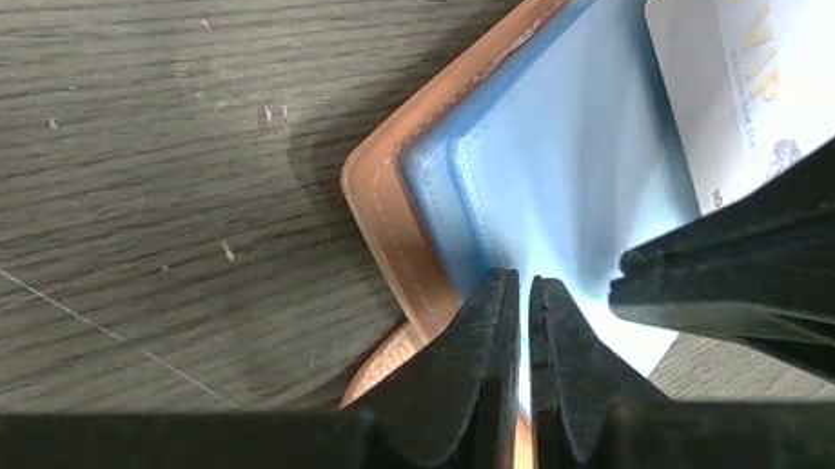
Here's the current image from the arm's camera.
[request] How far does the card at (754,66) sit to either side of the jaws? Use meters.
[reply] Right by 0.055 m.
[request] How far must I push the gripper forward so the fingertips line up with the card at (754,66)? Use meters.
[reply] Roughly 0.060 m.
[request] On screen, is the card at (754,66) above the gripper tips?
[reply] Yes.
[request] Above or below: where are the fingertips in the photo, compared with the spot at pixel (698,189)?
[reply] Below.
